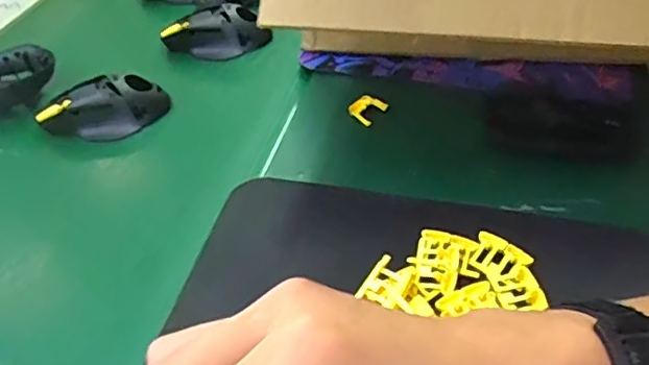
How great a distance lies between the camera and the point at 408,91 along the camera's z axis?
50.6 cm

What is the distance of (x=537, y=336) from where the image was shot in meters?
0.243

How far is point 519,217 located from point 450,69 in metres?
0.187

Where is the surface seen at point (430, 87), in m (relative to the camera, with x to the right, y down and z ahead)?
(0.091, -0.082, 0.508)

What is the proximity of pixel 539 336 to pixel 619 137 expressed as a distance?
0.253 metres

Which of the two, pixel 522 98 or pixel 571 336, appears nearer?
pixel 571 336

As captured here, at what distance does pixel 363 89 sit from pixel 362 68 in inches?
1.22

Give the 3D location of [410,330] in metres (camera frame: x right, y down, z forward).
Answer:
(0.033, 0.056, 0.224)

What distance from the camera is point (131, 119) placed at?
20.57 inches

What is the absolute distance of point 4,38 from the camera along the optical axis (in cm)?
87.0

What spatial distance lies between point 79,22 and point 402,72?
2.077 feet

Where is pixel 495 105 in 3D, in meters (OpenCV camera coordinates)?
(0.140, -0.063, 0.481)

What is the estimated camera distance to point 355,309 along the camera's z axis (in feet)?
0.715

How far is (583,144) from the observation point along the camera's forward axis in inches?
17.26

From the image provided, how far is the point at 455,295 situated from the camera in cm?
35.2

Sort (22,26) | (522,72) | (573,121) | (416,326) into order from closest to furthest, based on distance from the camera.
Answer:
(416,326) → (573,121) → (522,72) → (22,26)

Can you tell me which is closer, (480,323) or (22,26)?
(480,323)

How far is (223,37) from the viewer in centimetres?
59.9

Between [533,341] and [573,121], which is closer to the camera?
[533,341]

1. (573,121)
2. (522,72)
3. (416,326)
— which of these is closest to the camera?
(416,326)

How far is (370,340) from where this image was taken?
0.203m

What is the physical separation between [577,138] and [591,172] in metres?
0.030

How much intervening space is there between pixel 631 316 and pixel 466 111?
0.835ft
